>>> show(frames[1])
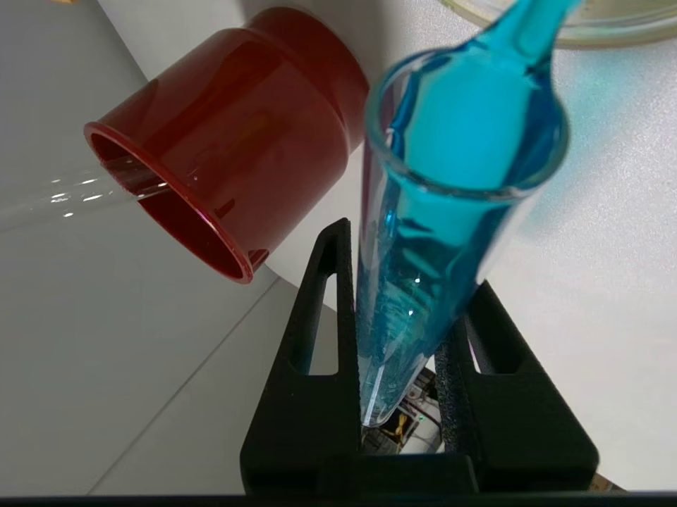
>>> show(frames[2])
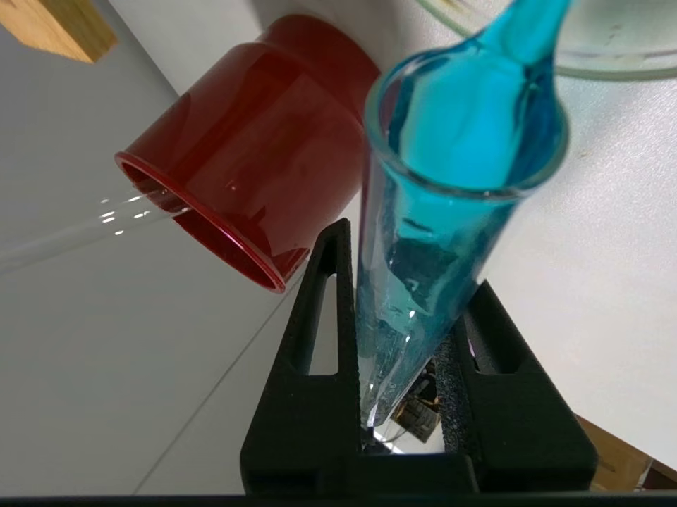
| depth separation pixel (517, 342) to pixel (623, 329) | 138 mm. |
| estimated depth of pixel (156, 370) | 469 mm. |
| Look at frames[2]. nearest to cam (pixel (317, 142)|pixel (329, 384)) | Pixel (329, 384). |
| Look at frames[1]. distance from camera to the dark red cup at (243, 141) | 156 mm. |
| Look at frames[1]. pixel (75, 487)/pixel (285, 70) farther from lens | Pixel (75, 487). |
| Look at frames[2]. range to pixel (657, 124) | 123 mm. |
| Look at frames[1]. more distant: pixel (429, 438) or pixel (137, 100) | Pixel (429, 438). |
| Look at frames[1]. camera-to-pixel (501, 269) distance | 230 mm. |
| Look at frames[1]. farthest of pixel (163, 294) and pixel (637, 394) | Pixel (163, 294). |
